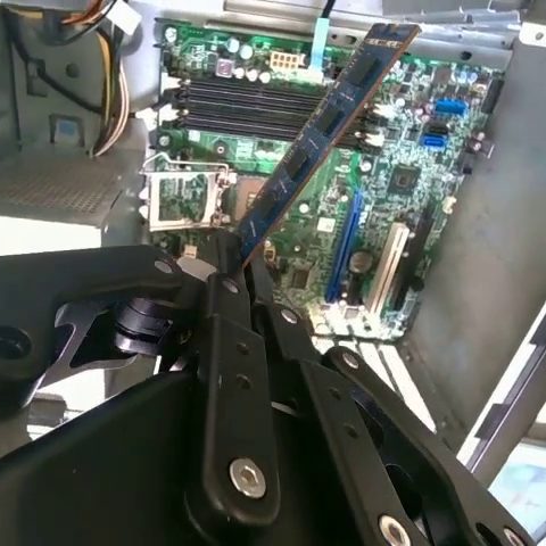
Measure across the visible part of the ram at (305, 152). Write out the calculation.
Physical size: about 8.0 cm
Edge pixels: (240, 243), (398, 25)
Apparent size = sqrt((398 - 240)^2 + (243 - 25)^2) = 269 px
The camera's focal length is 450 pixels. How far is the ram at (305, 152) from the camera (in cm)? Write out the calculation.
Depth = focal length * physical size / apparent size = 450 * 8.0 / 269 = 13.4 cm
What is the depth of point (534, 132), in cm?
28.6
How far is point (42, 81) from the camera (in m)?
0.33
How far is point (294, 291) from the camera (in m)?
0.40
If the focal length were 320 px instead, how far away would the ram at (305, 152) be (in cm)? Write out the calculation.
Depth = focal length * physical size / apparent size = 320 * 8.0 / 269 = 9.5 cm
